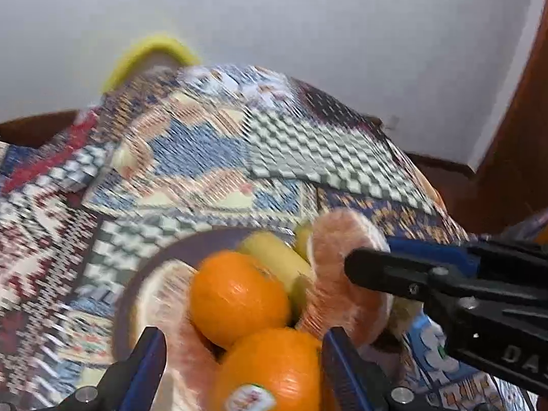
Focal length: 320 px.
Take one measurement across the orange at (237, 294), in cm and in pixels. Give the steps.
Real size ≈ 5.4 cm
Endpoints: (190, 314), (276, 278)
Size in pixels = √((276 − 190)² + (314 − 278)²) = 93 px
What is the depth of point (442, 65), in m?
1.251
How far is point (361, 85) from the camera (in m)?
1.345
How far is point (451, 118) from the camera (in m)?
1.537
